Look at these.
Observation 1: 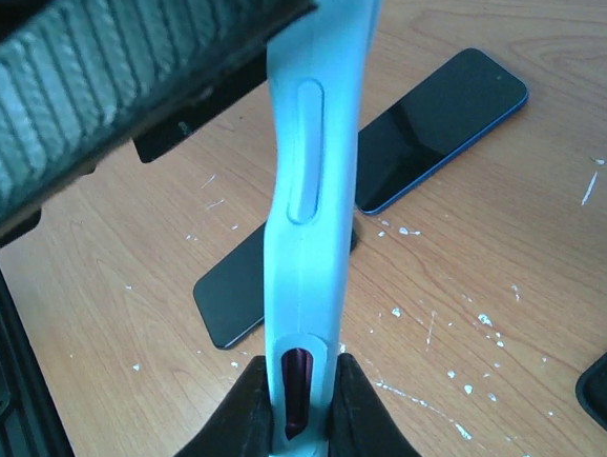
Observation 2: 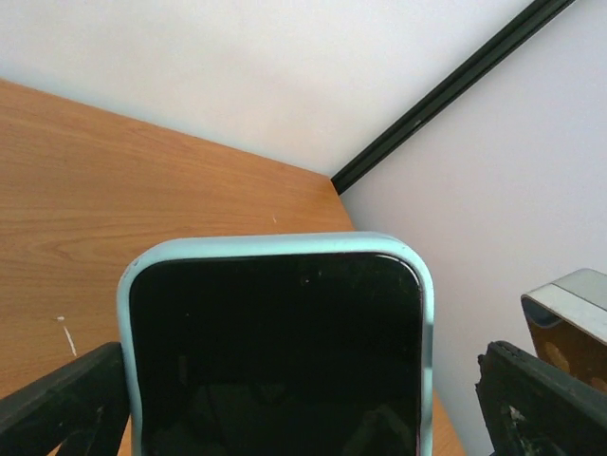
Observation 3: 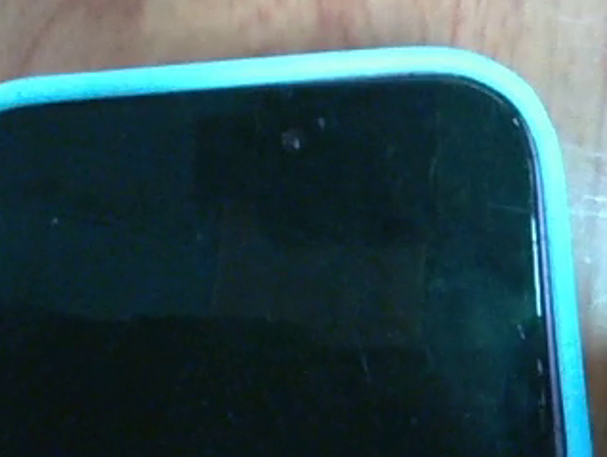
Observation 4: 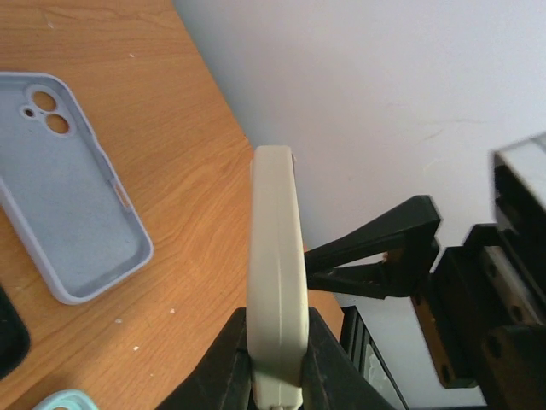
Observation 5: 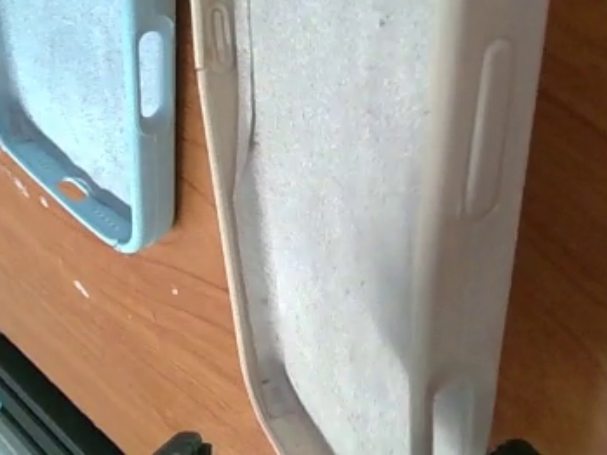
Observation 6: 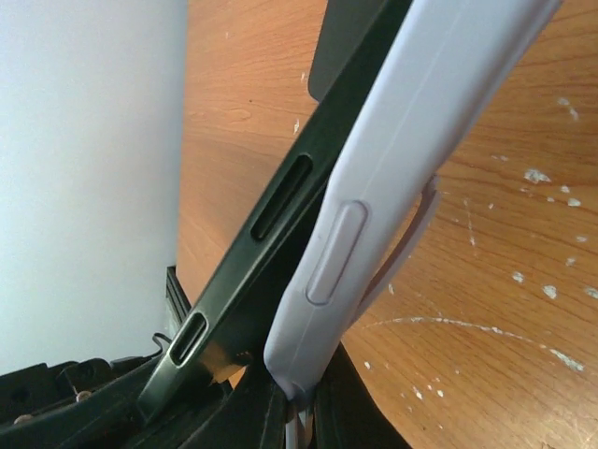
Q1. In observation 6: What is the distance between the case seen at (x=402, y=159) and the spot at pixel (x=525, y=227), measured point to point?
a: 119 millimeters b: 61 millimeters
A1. a

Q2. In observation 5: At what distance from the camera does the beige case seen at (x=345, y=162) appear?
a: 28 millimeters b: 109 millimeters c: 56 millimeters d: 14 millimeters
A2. b

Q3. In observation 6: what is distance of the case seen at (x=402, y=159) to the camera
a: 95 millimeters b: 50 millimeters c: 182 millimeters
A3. b

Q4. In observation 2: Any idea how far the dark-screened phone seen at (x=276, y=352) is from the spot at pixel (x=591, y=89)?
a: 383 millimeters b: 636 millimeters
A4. b

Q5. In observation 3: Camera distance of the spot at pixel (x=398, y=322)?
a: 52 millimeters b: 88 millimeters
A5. b

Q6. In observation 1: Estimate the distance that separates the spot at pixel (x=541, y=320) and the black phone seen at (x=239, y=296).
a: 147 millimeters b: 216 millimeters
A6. b

